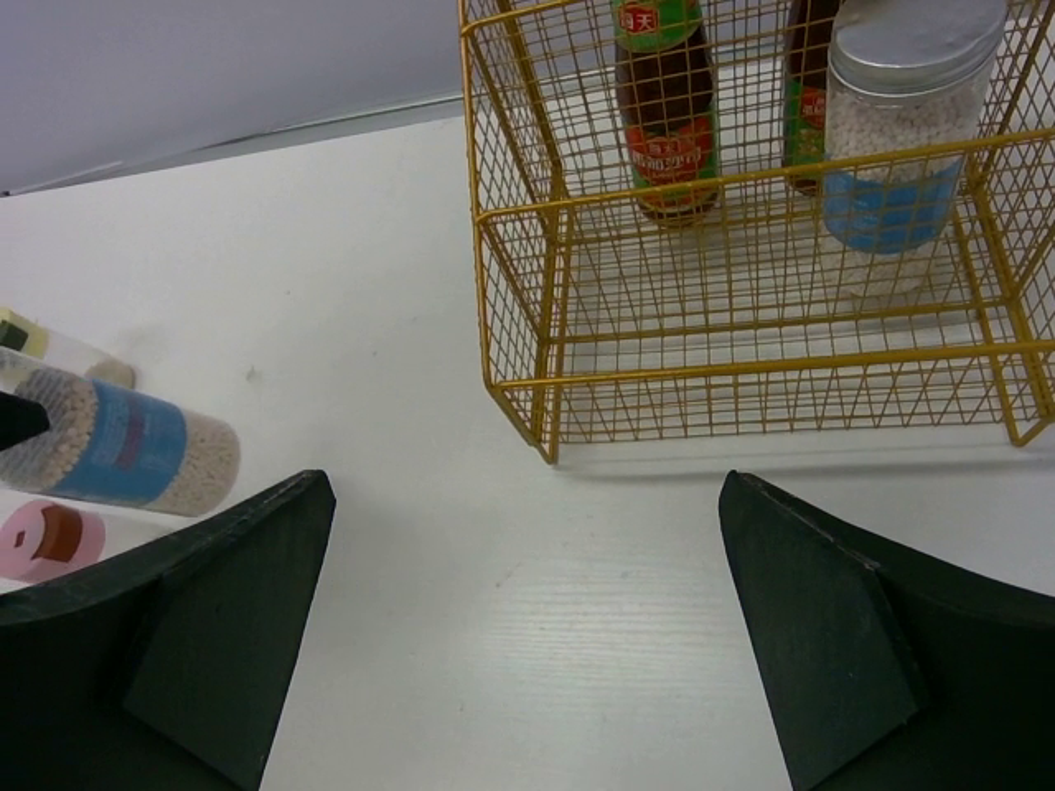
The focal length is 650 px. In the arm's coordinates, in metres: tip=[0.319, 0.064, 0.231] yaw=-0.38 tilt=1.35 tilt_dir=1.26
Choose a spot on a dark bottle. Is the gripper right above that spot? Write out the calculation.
Dark bottle: pixel (665, 81)
Going straight down, the gripper lands at: (652, 628)
Gap right in the picture ≈ 0.046 m
Gap up in the picture ≈ 0.234 m
Picture right, in the arm's axes = (cos(yaw), sin(yaw)) = (cos(-0.38), sin(-0.38)) = (0.929, -0.371)
Picture up, in the arm's axes = (-sin(yaw), cos(yaw)) = (0.371, 0.929)
Move = gap right × picture right + gap up × picture up = 0.046 × (0.929, -0.371) + 0.234 × (0.371, 0.929) = (0.130, 0.200) m
New position = tip + move = (0.319, 0.064) + (0.130, 0.200) = (0.449, 0.264) m
Distance to move = √(0.130² + 0.200²) = 0.239 m
Lined up (within 0.02 m)? 0.239 ≥ 0.02, so no
